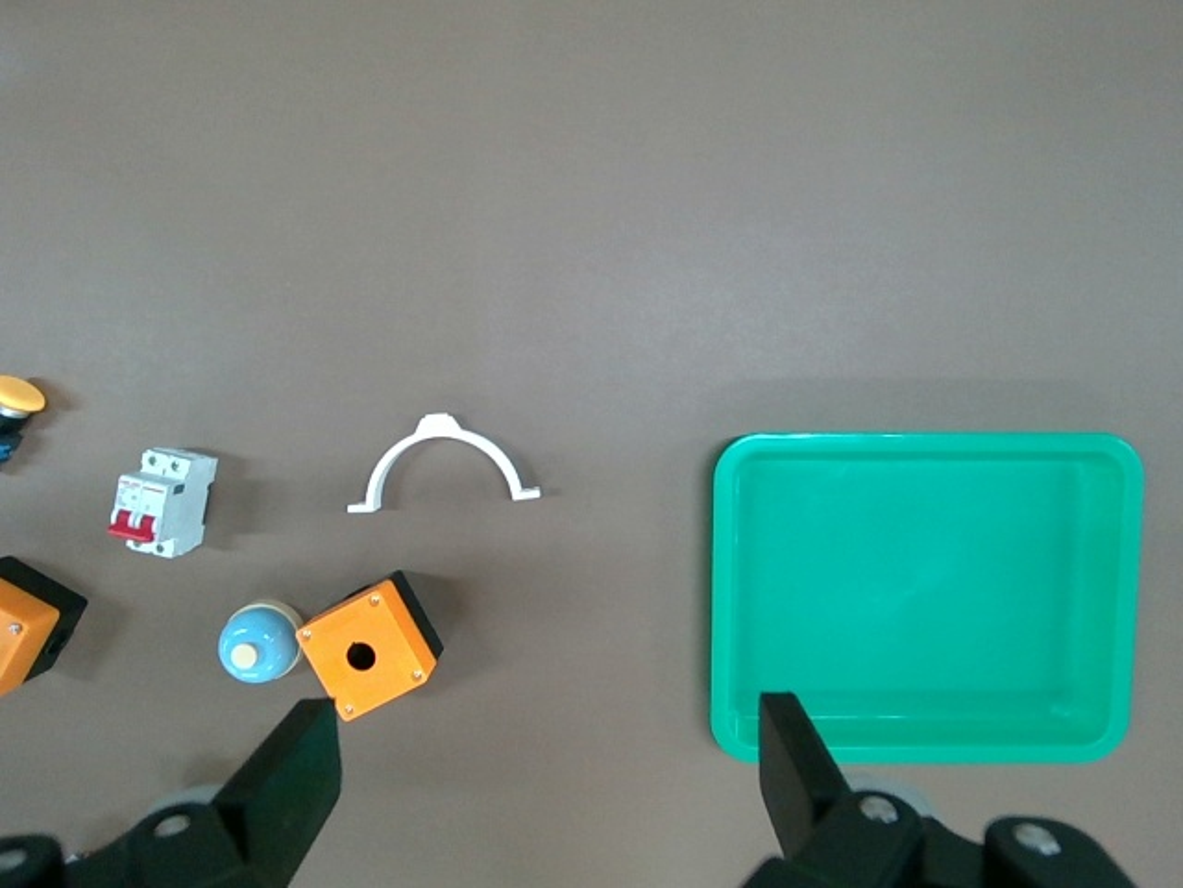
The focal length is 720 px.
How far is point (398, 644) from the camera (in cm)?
52.3
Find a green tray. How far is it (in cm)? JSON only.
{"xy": [934, 587], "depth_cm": 58.3}
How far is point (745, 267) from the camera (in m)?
0.564
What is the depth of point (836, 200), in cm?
55.9
